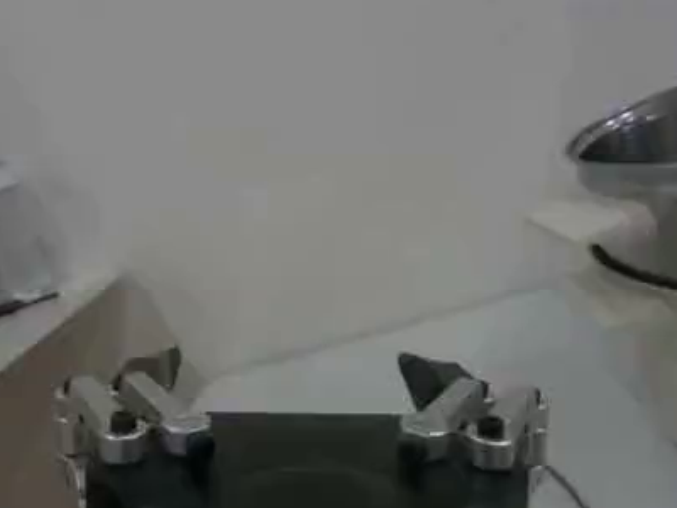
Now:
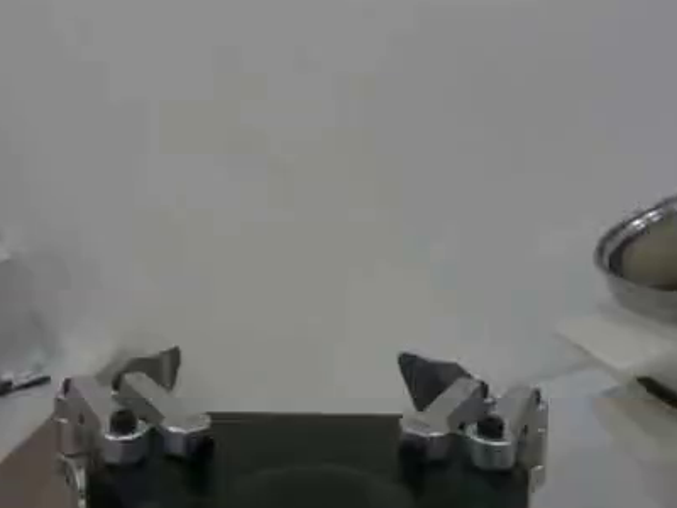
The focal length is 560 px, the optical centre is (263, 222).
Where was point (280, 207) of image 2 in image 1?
[274, 129]
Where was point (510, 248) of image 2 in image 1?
[498, 164]
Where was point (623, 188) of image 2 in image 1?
[610, 103]
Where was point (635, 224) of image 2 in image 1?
[609, 124]
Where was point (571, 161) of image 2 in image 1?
[559, 77]
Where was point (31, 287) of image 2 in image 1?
[36, 213]
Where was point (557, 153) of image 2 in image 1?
[546, 68]
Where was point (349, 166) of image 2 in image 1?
[341, 87]
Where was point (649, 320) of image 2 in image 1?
[608, 199]
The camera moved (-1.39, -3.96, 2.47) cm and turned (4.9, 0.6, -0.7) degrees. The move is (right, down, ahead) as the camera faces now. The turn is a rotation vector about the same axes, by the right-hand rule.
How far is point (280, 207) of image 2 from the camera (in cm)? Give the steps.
Match in image 1: (274, 129)
Lens distortion: small
With the camera's turn undone = (274, 129) rotated by (-4.9, -0.6, 0.7) degrees = (269, 178)
Parallax in y = 178 - 207 = -29 px
Pixels from centre = 178 - 222 = -44 px
Depth = (focal length · move down - pixels from centre · move ahead) / parallax = (560 · (-3.96) - (-44) · 2.47) / (-29) = (-2217.6 - (-108.68)) / (-29) = -2108.92 / (-29) = 72.7 cm
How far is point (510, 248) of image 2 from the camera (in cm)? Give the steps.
Match in image 1: (498, 164)
Lens distortion: small
With the camera's turn undone = (498, 164) rotated by (-4.9, -0.6, 0.7) degrees = (490, 215)
Parallax in y = 215 - 248 = -33 px
Pixels from centre = 215 - 222 = -7 px
Depth = (focal length · move down - pixels from centre · move ahead) / parallax = (560 · (-3.96) - (-7) · 2.47) / (-33) = (-2217.6 - (-17.29)) / (-33) = -2200.31 / (-33) = 66.7 cm
